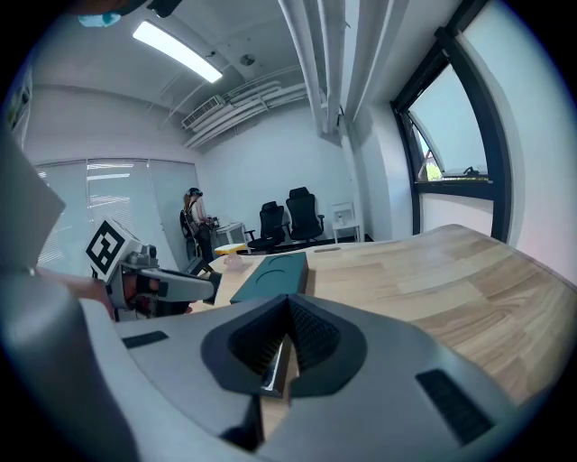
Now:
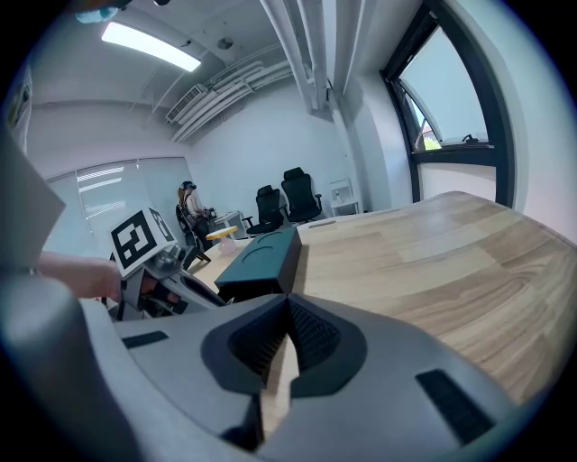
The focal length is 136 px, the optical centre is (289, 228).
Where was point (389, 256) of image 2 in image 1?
[388, 287]
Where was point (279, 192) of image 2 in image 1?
[284, 209]
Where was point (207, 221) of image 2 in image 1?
[210, 230]
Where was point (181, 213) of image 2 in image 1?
[185, 219]
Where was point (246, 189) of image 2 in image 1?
[251, 203]
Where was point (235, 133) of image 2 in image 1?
[247, 147]
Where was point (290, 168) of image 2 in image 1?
[296, 187]
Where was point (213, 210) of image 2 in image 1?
[216, 219]
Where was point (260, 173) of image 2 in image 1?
[265, 188]
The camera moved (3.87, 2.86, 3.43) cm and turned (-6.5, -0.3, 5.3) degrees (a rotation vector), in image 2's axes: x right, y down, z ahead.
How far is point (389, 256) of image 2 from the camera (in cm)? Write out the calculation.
Match in image 1: (388, 287)
Lens distortion: too large to triangulate
Depth by eye ≈ 25.4 cm
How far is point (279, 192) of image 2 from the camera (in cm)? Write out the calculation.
Match in image 1: (284, 209)
Lens distortion: small
Corrected for the turn = (284, 209) rotated by (6.5, 0.3, -5.3) degrees = (282, 194)
Shift in x = 282 - 279 = 3 px, too small to triangulate
Depth by eye ≈ 244.0 cm
